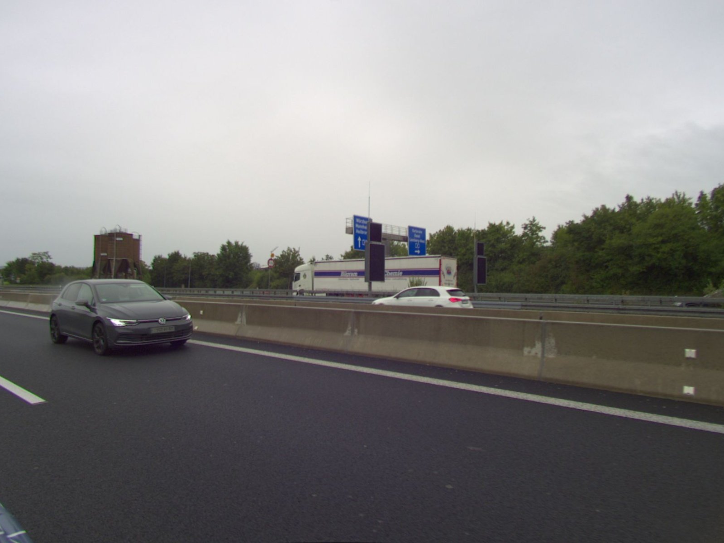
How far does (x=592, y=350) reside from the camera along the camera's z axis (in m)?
6.07

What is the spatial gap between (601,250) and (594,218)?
15.3 feet

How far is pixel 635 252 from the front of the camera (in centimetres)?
4762

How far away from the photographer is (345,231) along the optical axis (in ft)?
153

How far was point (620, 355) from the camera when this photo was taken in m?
5.88

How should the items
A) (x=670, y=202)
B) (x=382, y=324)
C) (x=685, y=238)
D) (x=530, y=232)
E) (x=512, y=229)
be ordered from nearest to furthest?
(x=382, y=324) < (x=685, y=238) < (x=670, y=202) < (x=530, y=232) < (x=512, y=229)

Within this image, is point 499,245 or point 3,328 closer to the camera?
point 3,328

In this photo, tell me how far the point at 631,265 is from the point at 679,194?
1013 centimetres

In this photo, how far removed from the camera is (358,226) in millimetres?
46513

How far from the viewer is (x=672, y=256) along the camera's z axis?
44902mm

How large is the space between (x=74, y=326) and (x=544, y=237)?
61.4 m

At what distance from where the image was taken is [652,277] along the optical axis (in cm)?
4693

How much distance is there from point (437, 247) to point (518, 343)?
225 feet

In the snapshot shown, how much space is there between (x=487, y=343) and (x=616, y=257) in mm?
49284

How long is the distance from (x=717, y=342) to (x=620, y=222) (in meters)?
51.6

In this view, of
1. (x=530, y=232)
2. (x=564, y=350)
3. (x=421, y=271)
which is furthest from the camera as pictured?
(x=530, y=232)

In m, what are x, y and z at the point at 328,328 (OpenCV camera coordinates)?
(-0.68, 1.10, 9.00)

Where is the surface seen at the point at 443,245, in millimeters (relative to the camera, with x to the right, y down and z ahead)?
(13154, -4065, 73946)

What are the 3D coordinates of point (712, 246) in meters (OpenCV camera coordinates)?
(31.77, -2.21, 42.82)

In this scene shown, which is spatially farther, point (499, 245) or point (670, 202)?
point (499, 245)

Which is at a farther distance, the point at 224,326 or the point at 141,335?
the point at 224,326

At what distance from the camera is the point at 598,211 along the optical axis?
178 feet

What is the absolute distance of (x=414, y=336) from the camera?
7831mm
